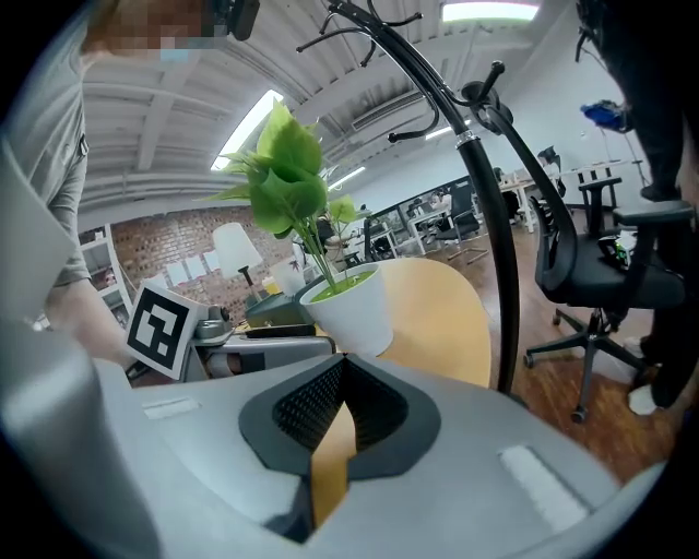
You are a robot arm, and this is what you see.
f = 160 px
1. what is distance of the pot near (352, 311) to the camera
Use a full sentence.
The pot near (352, 311) appears at a camera distance of 0.15 m.
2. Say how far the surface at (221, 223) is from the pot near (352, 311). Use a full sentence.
A string stretched from the surface at (221, 223) to the pot near (352, 311) would measure 3.03 m.
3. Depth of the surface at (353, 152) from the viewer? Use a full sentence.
The estimated depth of the surface at (353, 152) from the camera is 3.10 m.
